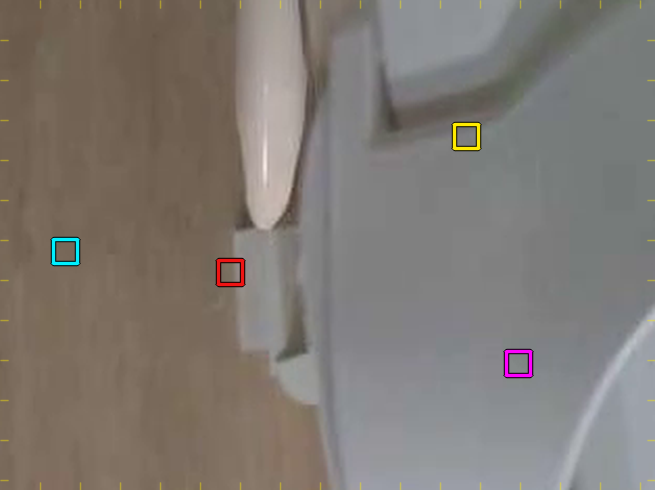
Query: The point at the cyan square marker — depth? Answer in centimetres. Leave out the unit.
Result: 51.3
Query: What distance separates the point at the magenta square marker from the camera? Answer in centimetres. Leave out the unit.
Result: 23.6
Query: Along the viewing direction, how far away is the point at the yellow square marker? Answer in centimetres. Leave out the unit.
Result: 25.2
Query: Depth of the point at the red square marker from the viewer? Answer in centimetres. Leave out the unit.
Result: 64.3
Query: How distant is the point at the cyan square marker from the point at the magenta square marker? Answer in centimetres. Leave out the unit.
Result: 38.3
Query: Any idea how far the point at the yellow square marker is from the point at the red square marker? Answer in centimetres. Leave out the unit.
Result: 41.9
